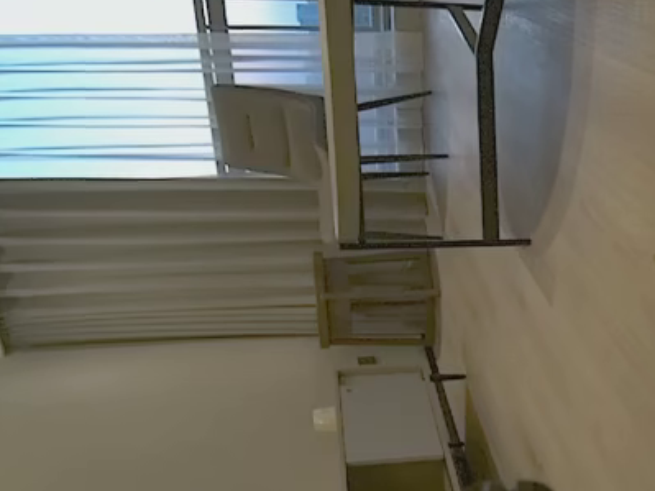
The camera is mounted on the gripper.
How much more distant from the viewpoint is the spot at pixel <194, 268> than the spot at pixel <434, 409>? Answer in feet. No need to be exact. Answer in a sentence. The difference in camera distance, the spot at pixel <194, 268> minus the spot at pixel <434, 409>, is 6 feet.
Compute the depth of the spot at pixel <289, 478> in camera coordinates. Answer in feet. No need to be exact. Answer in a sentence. Looking through the camera, the spot at pixel <289, 478> is about 11 feet away.
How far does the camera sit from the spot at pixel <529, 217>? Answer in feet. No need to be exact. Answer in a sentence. Along the camera's viewing axis, the spot at pixel <529, 217> is 6 feet out.
